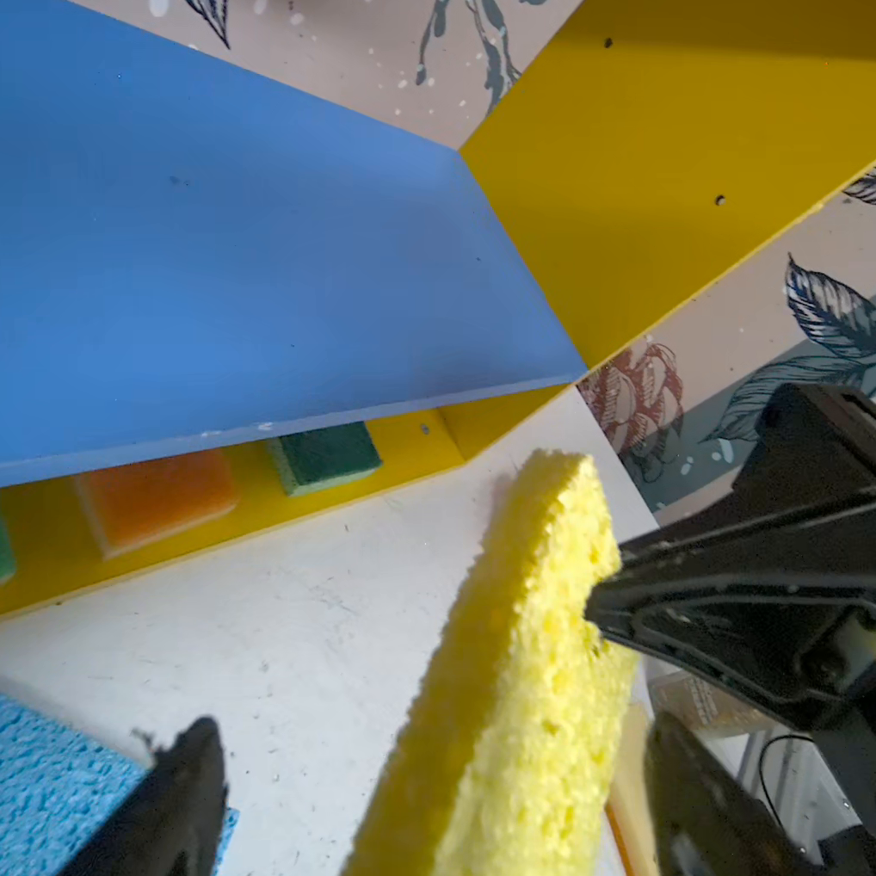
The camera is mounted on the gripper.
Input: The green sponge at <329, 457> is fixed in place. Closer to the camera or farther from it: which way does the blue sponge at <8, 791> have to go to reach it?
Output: Farther
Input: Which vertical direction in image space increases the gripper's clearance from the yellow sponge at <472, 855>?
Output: Up
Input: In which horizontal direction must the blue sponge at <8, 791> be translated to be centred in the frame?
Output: Right
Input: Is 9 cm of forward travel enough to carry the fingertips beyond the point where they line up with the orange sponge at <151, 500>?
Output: No
